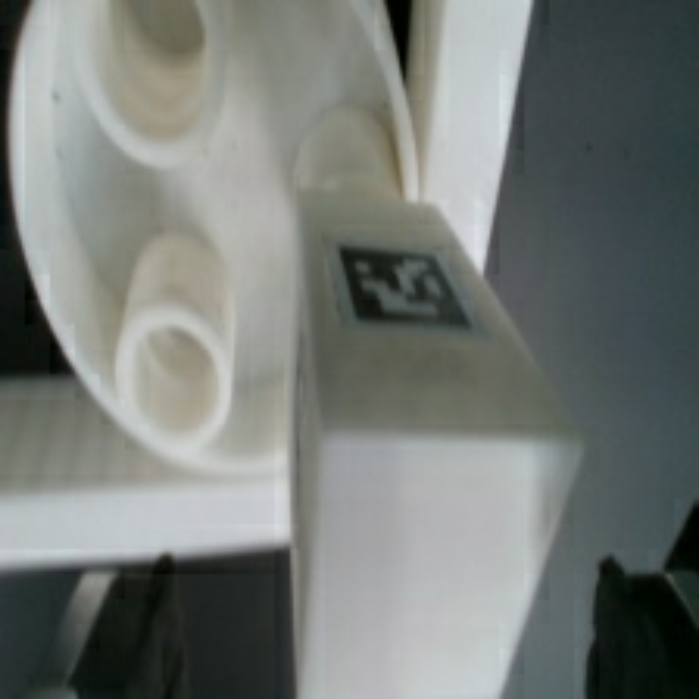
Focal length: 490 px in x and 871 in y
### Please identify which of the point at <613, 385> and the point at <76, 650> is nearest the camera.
point at <76, 650>

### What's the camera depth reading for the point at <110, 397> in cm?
14.7

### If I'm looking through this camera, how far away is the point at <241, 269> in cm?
16.0

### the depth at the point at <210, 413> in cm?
15.7

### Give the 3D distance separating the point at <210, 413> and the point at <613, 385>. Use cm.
16.9

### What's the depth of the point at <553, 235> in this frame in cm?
17.9

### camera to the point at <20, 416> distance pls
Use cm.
17.2

